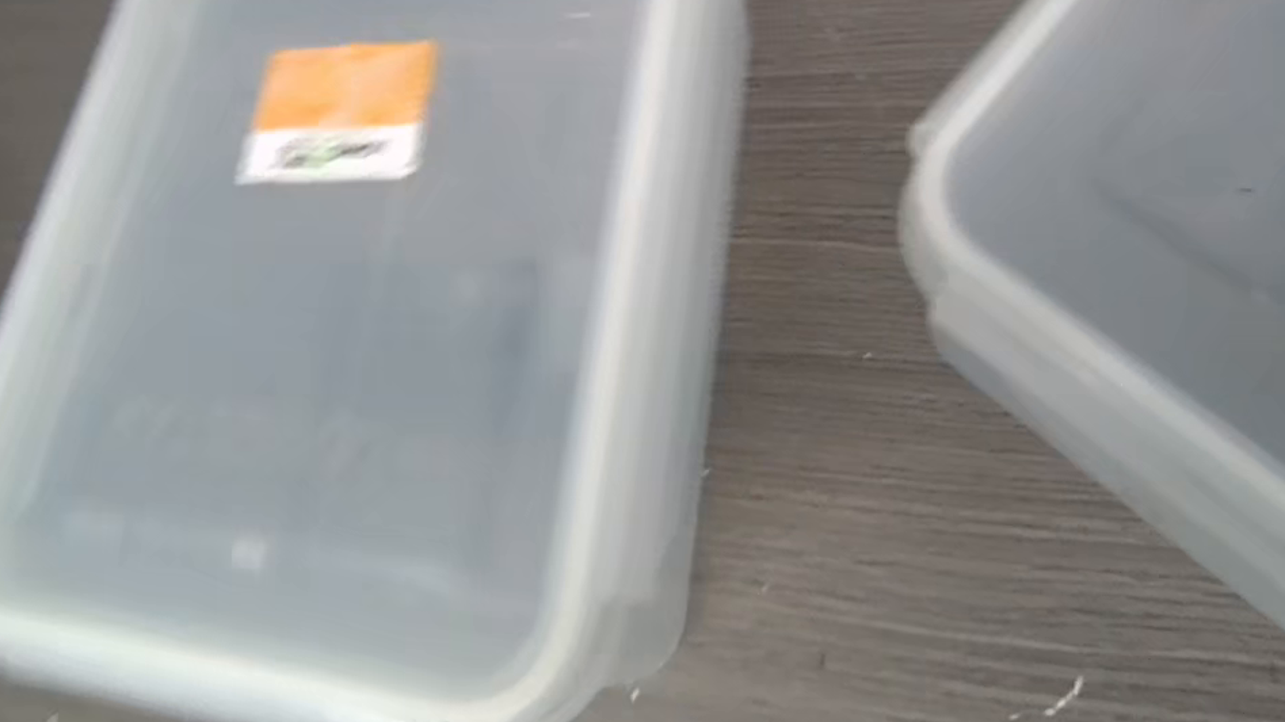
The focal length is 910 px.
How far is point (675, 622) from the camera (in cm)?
24.5
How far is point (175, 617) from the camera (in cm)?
16.4
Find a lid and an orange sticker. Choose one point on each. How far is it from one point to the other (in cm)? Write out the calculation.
Lid: at (262, 510), depth ≈ 17.3 cm
Orange sticker: at (343, 98), depth ≈ 20.3 cm
Difference across the image ≈ 7.8 cm
Depth difference = 20.3 - 17.3 = 3.0 cm
Straight-line distance = sqrt(difference across the image^2 + depth difference^2) = sqrt(7.8^2 + 3.0^2) = 8.4 cm
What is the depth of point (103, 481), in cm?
17.8
